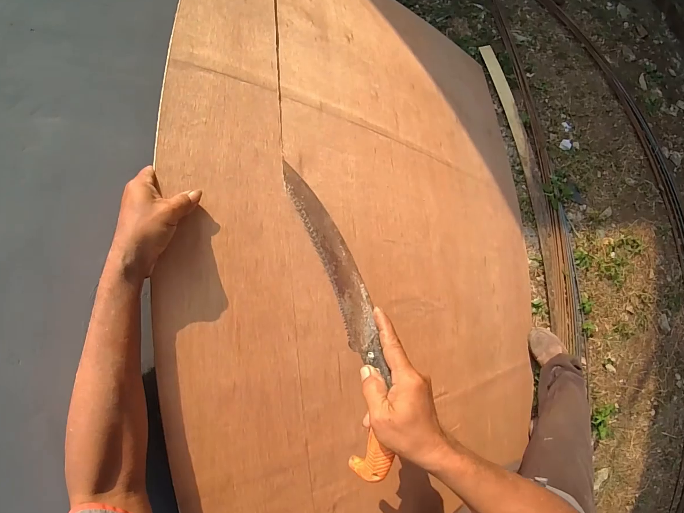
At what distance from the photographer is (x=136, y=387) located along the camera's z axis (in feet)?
0.933

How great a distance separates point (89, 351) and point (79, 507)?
14.8cm

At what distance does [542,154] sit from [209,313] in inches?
50.23

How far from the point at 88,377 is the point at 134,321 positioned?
76 mm

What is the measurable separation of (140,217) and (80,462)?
0.802 ft

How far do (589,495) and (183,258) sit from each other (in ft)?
2.412

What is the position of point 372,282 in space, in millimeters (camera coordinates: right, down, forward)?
(50, 43, 593)

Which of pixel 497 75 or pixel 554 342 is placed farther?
pixel 497 75

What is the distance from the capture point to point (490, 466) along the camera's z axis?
0.997 ft

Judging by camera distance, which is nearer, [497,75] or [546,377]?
[546,377]

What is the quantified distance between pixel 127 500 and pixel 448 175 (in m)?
0.924

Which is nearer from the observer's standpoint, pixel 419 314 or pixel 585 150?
pixel 419 314

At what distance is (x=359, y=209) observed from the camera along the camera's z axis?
0.614 m

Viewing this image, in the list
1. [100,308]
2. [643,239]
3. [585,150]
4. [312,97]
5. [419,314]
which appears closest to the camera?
[100,308]

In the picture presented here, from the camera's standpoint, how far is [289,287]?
476mm

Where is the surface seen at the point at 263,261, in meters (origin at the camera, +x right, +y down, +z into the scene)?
(-0.102, 0.006, 0.455)

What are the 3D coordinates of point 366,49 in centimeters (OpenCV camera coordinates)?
(7.0, -50.6, 76.0)

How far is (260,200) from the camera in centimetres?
47.0

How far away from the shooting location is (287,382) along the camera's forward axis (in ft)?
1.445

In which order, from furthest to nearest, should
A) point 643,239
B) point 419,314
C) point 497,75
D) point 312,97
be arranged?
point 497,75, point 643,239, point 419,314, point 312,97

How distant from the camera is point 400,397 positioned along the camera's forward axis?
1.077 feet

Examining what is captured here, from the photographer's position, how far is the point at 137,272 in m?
0.311

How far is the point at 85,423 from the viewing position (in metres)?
0.224
